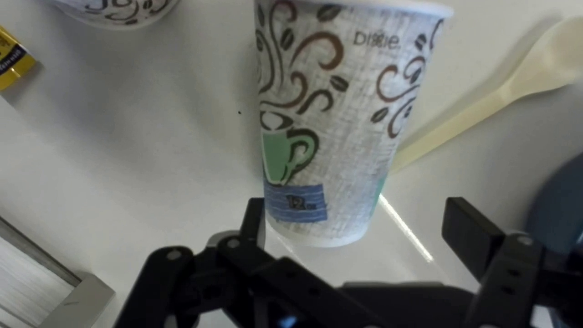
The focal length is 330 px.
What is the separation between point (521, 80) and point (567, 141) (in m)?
0.056

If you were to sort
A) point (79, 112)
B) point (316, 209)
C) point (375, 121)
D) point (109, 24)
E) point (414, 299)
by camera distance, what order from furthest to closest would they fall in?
point (79, 112), point (109, 24), point (316, 209), point (375, 121), point (414, 299)

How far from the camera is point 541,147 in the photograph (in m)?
0.215

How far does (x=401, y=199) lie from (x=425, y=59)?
0.371 ft

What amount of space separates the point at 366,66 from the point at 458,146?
4.81 inches

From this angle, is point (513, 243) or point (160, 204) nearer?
point (513, 243)

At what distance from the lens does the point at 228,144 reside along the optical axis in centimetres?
21.4

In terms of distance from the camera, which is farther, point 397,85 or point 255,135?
point 255,135

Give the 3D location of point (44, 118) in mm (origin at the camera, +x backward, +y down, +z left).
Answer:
(-207, -30, 155)

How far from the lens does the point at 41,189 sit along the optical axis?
0.726 feet

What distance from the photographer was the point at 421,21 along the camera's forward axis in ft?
0.397

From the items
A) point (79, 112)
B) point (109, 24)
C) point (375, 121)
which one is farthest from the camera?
point (79, 112)

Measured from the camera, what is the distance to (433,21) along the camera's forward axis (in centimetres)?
12.5

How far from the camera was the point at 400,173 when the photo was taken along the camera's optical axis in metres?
0.220

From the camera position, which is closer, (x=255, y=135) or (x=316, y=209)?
(x=316, y=209)

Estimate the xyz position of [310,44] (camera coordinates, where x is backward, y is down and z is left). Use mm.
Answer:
(-124, -45, -6)

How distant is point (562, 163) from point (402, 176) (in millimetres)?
104

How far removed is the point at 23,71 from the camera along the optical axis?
0.634ft

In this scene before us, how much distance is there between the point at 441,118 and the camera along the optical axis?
20.9cm

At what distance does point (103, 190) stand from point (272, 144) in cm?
13.7

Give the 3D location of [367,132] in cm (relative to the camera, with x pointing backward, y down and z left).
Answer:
(-14.0, -1.4, -3.1)

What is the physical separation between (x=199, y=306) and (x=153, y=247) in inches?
5.48

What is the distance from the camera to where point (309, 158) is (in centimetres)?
14.7
